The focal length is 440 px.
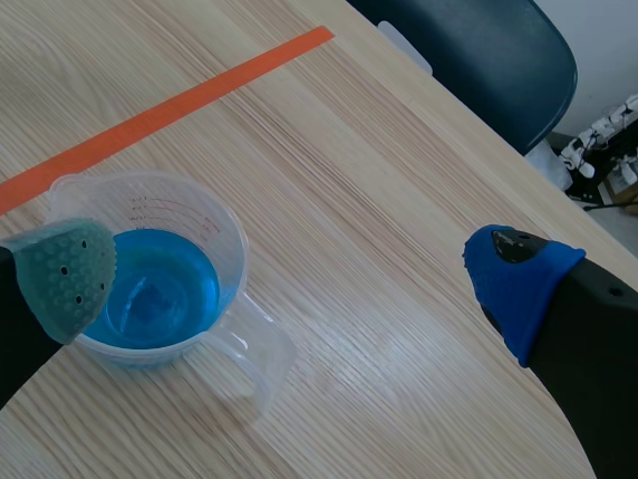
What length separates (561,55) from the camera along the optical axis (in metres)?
0.467

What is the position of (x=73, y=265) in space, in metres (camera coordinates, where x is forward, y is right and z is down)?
(0.094, -0.052, 0.005)

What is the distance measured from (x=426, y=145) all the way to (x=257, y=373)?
0.300m

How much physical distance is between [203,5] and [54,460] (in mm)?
379

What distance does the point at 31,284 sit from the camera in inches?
3.34

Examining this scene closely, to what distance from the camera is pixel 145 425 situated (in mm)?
247

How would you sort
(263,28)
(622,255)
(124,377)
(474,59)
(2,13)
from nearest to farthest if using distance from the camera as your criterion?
(124,377) < (2,13) < (263,28) < (622,255) < (474,59)

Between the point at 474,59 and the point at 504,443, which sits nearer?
the point at 504,443

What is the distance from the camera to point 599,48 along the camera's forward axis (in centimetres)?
124.1

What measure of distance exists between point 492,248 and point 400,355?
23.1cm

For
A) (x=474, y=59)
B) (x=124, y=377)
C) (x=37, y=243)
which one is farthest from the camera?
(x=474, y=59)

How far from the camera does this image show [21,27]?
331 millimetres

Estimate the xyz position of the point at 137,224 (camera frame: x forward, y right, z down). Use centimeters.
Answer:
(23.9, -9.8, -0.8)

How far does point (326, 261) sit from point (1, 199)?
214mm

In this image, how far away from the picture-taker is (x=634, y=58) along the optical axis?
1.255 meters

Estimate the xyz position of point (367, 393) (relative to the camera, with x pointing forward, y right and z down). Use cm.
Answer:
(29.7, 3.3, 10.4)

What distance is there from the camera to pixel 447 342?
336 mm

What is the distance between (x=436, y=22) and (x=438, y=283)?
0.354 metres

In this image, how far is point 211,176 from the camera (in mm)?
329

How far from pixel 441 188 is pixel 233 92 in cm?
20.6

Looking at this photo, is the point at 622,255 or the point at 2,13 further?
the point at 622,255

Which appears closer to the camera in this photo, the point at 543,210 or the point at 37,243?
the point at 37,243

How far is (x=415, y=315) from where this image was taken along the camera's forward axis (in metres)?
0.336
